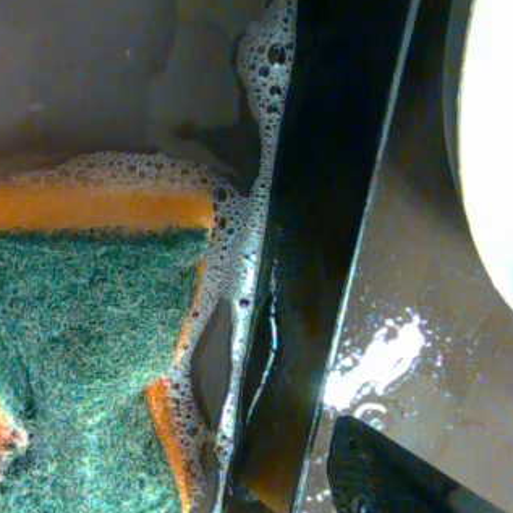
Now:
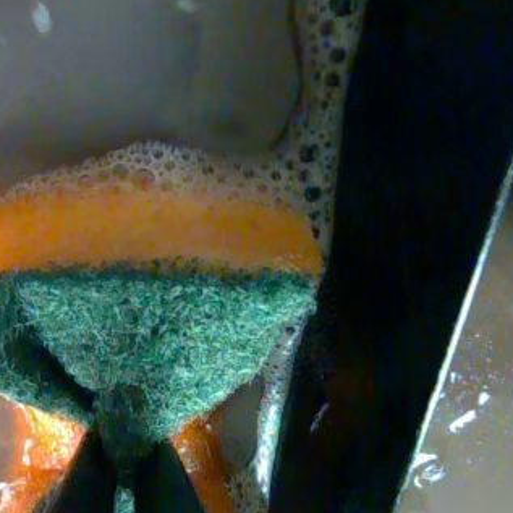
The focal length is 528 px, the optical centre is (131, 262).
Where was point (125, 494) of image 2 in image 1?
on the gripper
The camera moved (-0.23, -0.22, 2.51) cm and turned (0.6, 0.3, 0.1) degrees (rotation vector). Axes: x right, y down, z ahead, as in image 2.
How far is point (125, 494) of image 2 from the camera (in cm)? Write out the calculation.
Same point in image 1: it moves with the camera, so can't triangulate
Depth by eye ≈ 6.8 cm
